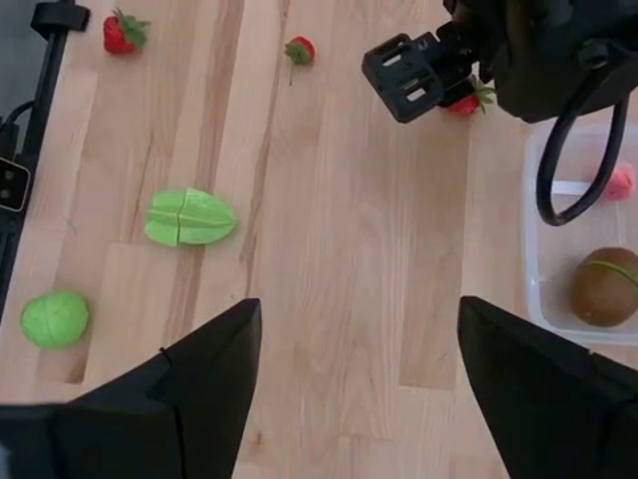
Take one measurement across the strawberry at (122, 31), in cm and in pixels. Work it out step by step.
Real size ~ 3.8 cm
Edge pixels: (104, 31), (145, 31)
Size in pixels = 145 - 104 = 41 px
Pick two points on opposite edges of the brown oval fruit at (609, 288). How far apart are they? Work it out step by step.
Real size ~ 6.3 cm
Edge pixels: (597, 325), (622, 249)
Size in pixels = sqrt((622 - 597)**2 + (325 - 249)**2) = 80 px
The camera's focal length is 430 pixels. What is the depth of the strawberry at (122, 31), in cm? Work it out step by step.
Depth = focal length * real size / size in pixels = 430 * 3.8 / 41 = 39.9 cm
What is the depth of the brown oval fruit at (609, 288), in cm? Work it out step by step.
Depth = focal length * real size / size in pixels = 430 * 6.3 / 80 = 33.9 cm
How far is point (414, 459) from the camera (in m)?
0.36
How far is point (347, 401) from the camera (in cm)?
36.9
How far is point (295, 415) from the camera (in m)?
0.37
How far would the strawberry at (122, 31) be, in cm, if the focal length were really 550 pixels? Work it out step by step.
Depth = focal length * real size / size in pixels = 550 * 3.8 / 41 = 51.0 cm
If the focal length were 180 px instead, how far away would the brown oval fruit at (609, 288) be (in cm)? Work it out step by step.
Depth = focal length * real size / size in pixels = 180 * 6.3 / 80 = 14.2 cm
